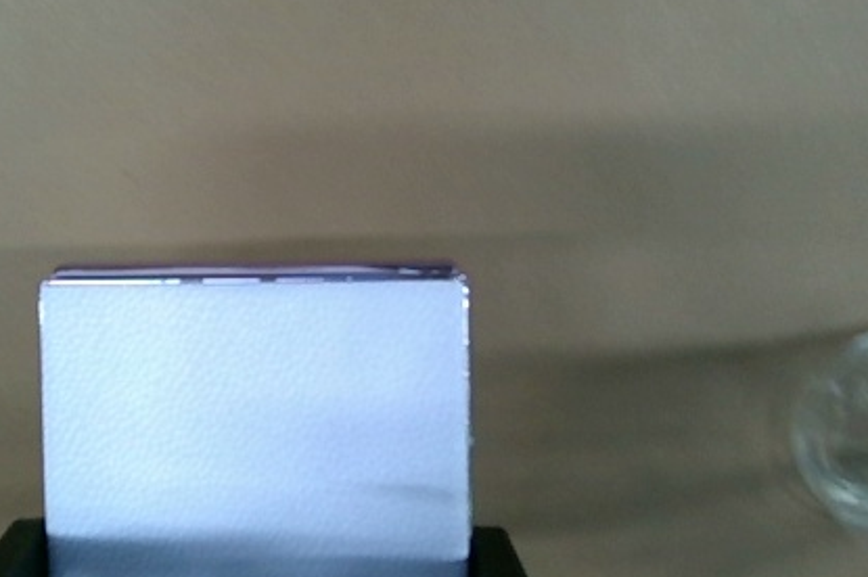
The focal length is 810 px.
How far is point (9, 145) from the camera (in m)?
0.207
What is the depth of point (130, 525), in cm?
13.8
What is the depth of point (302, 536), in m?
0.135
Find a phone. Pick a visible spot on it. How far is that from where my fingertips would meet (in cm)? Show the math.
Where the fingertips would meet: pixel (267, 554), depth ≈ 16.4 cm
Phone: pixel (258, 425), depth ≈ 13.5 cm
Ahead = object depth - fingertip depth = 13.5 - 16.4 = -2.9 cm
Right of the fingertips ≈ 0.0 cm
Down from the fingertips ≈ -3.2 cm
Total distance = sqrt(ahead^2 + right^2 + down^2) = sqrt((-2.9)^2 + 0.0^2 + (-3.2)^2) = 4.3 cm
